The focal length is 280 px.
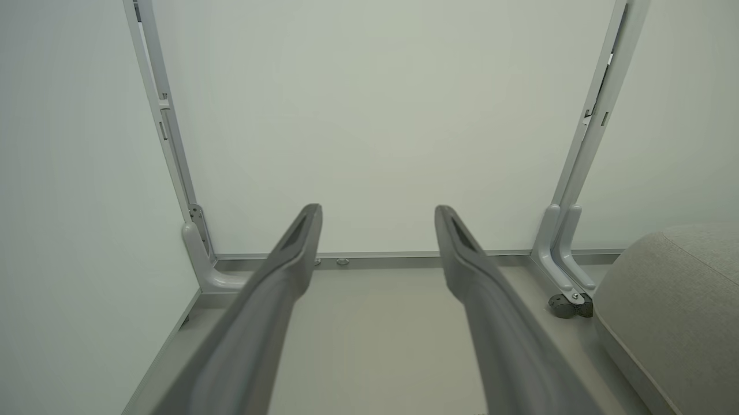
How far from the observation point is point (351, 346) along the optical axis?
0.603m

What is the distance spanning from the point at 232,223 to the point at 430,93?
55.8 cm

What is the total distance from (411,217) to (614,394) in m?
0.541

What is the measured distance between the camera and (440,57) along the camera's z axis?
1.857 ft

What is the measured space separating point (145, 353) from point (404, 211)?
0.581 meters

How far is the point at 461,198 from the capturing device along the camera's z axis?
720mm

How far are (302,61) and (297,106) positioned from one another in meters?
0.087

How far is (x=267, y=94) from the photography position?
56.8 cm

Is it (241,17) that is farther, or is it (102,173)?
(241,17)

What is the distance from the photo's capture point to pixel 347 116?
1.979 ft

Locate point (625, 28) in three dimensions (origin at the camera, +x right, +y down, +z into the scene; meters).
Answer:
(0.539, -0.364, 0.565)

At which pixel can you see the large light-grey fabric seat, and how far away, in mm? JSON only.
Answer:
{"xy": [670, 299], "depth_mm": 425}

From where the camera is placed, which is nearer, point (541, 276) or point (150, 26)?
point (150, 26)

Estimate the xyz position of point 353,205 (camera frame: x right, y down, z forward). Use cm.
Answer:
(-4.0, 1.3, 70.4)

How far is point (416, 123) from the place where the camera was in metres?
0.623

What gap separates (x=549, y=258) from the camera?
0.773m

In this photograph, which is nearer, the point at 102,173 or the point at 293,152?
the point at 102,173

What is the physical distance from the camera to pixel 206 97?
1.829 ft
